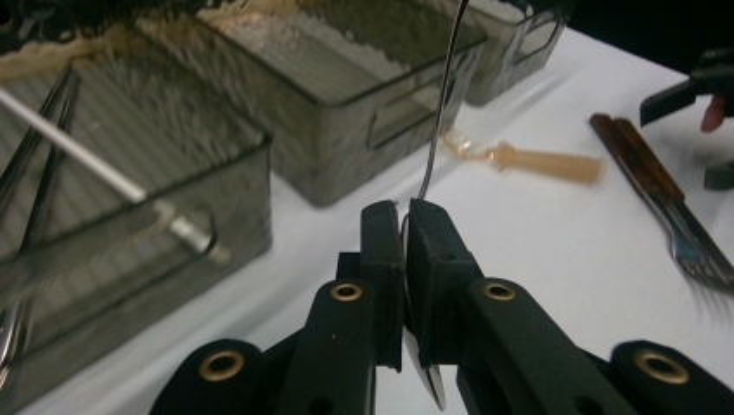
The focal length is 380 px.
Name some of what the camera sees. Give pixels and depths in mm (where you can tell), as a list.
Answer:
- small orange plastic utensil [535,159]: 284 mm
- thin metal utensil [442,104]

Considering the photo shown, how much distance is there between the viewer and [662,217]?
10.73 inches

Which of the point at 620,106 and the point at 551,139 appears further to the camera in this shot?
the point at 620,106

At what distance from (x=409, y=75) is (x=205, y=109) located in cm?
11.0

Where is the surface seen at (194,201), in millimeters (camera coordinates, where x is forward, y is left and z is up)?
(143, 66, 3)

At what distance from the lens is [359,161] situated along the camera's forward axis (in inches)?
8.95

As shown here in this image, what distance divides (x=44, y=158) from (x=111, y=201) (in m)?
0.06

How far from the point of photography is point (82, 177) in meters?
0.22

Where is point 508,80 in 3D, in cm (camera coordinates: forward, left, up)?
(35.2, -13.2, 12.0)

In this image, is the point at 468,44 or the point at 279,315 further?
the point at 468,44

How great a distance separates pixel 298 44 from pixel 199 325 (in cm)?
28.9

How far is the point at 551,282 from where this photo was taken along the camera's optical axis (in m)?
0.22

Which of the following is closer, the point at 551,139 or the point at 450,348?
the point at 450,348

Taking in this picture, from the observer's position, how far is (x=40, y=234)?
0.20 m

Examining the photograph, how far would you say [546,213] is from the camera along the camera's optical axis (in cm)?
26.2

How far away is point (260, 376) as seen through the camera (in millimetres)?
55

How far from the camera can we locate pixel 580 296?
22.1 centimetres

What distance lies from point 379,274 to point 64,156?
0.25 metres
